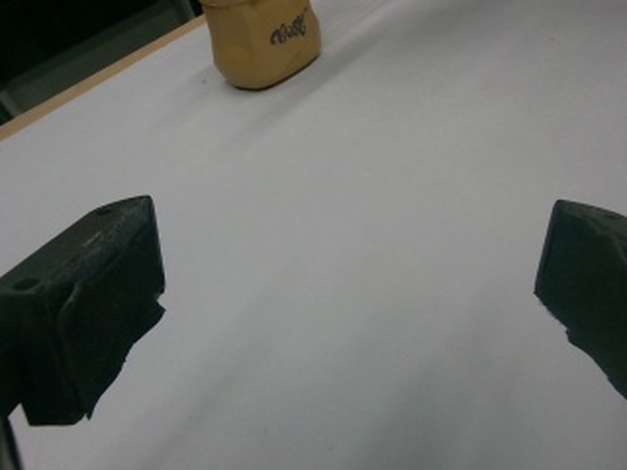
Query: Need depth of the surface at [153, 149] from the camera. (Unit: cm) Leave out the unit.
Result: 29.2
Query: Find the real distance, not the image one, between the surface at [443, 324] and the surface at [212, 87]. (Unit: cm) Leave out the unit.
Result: 27.4
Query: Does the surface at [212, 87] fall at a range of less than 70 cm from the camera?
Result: yes
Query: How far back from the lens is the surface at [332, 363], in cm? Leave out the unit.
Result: 15.2
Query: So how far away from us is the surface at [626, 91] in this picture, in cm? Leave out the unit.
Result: 22.3
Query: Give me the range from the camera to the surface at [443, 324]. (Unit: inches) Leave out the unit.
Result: 6.0
